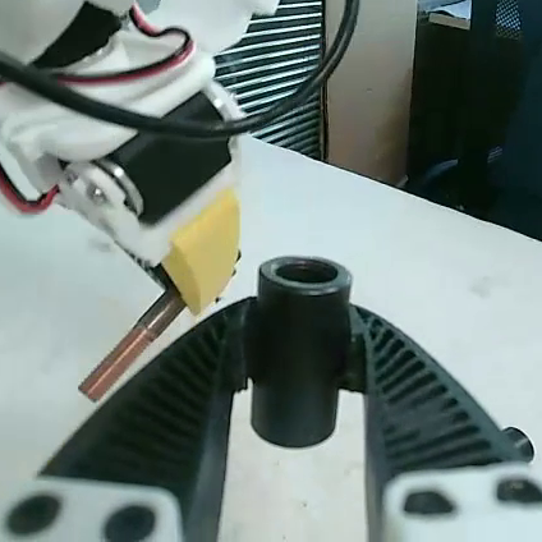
What depth would a depth sensor at the camera report for the black cylindrical metal sleeve at pixel 299,334?
=> 118 millimetres
Teleop here, how wide is the black cylindrical metal sleeve at pixel 299,334 so I can set the jaws?
=> 21 millimetres
What would a ruler say the black cylindrical metal sleeve at pixel 299,334 is, lengthwise?
=> 42 millimetres
